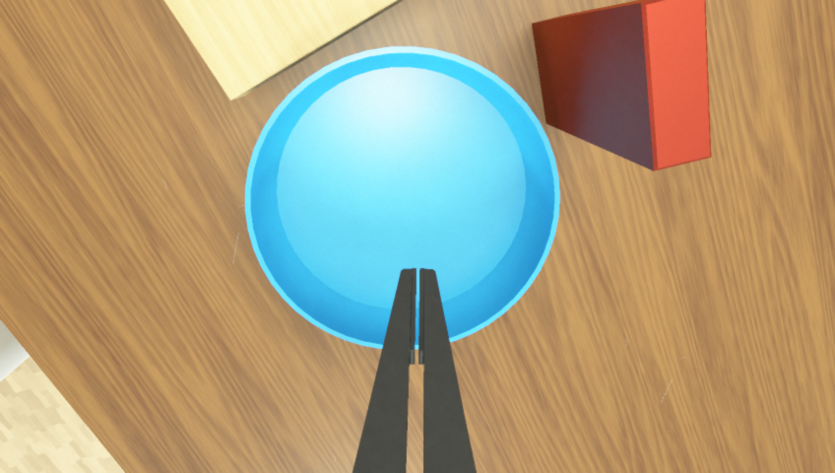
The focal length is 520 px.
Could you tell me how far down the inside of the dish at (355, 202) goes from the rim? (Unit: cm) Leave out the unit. 2.4
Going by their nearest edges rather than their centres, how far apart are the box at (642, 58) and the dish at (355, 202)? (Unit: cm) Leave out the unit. 0.8
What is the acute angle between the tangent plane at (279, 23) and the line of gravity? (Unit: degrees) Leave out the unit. 90
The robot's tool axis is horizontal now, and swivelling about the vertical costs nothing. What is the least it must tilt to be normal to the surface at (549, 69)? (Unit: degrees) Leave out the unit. 0
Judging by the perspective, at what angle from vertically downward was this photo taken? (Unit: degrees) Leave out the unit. 20
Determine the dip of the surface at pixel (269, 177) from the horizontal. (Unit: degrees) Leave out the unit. 67
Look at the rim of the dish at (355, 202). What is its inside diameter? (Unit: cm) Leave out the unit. 12.4
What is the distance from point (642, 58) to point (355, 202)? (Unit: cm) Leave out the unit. 13.7
